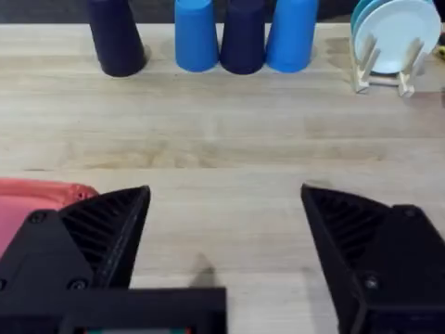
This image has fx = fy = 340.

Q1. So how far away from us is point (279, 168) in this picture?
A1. 45.0 centimeters

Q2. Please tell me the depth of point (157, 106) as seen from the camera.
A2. 50.7 centimeters

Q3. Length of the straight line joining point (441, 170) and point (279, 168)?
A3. 21.4 centimeters

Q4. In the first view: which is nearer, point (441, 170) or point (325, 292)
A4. Point (325, 292)

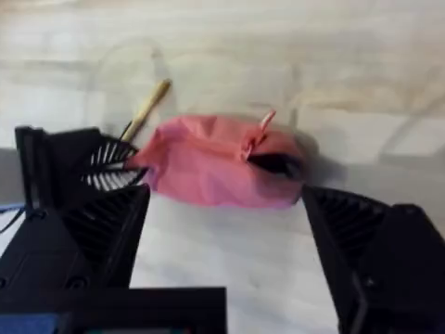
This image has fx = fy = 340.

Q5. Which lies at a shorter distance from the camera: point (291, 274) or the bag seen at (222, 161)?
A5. The bag seen at (222, 161)

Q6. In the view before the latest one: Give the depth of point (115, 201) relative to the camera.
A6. 16.3 centimeters

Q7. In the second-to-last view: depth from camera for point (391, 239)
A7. 12.4 centimeters

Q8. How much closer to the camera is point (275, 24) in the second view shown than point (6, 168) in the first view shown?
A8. 7.4 centimeters

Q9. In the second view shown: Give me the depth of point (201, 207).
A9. 44.5 centimeters

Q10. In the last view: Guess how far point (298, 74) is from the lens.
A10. 36.4 centimeters

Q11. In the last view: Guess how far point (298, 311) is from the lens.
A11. 38.9 centimeters

